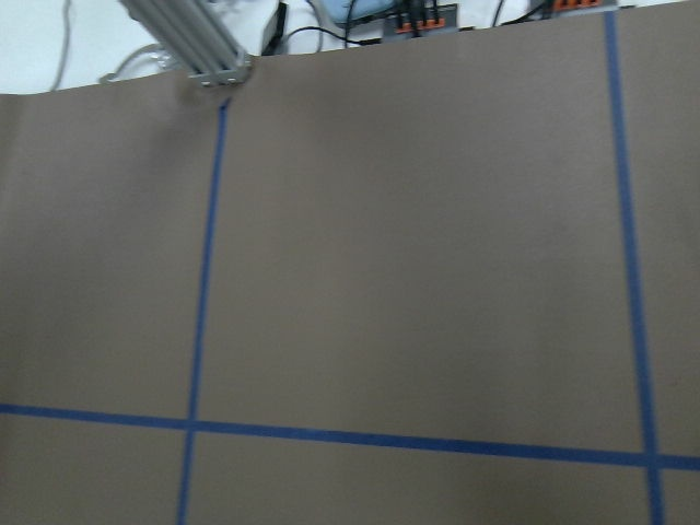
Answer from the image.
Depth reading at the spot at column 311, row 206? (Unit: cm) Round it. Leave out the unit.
51
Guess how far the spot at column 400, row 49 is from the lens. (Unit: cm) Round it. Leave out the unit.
53
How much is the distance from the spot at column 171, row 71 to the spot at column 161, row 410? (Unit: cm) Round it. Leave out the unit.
39
